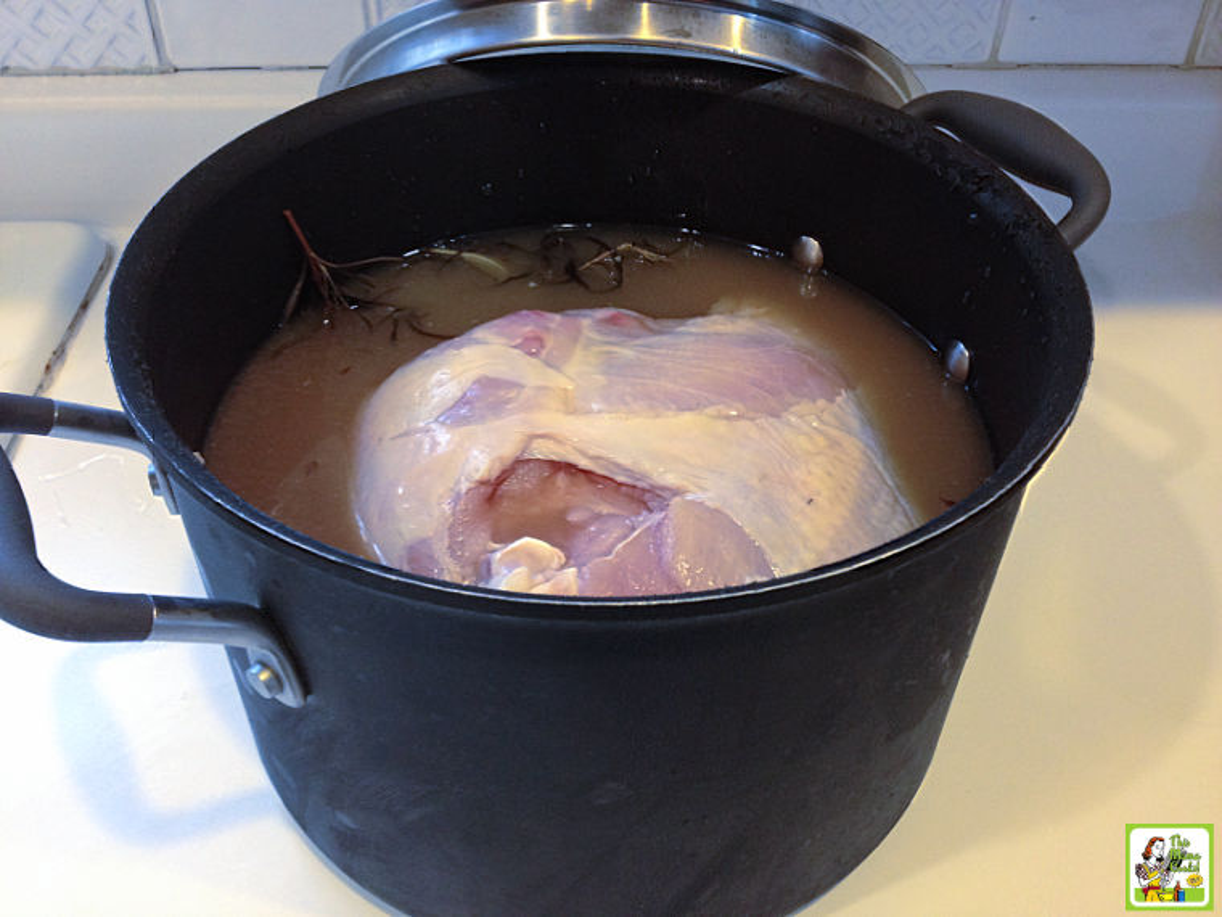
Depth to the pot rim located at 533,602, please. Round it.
0.47 meters

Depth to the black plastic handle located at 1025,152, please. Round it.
0.63 meters

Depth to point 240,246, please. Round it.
0.64 meters

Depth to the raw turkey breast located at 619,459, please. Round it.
0.58 meters

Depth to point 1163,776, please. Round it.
0.63 meters

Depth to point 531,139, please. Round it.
0.69 meters

